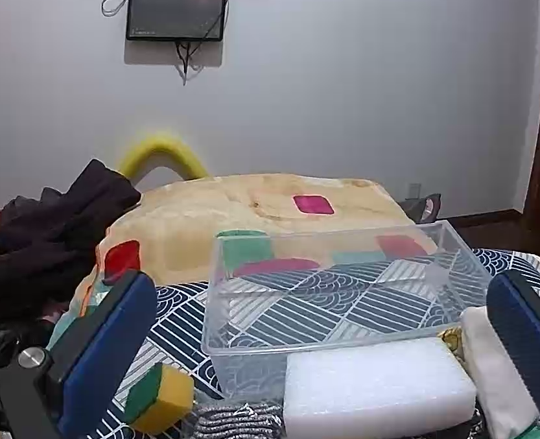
**The spot at pixel (424, 271) nearer to the lens than the spot at pixel (326, 66)?**
yes

**The spot at pixel (118, 53) nearer to the lens than the spot at pixel (418, 137)?**
yes

**The spot at pixel (539, 102) nearer to the lens than the spot at pixel (371, 188)?**
no

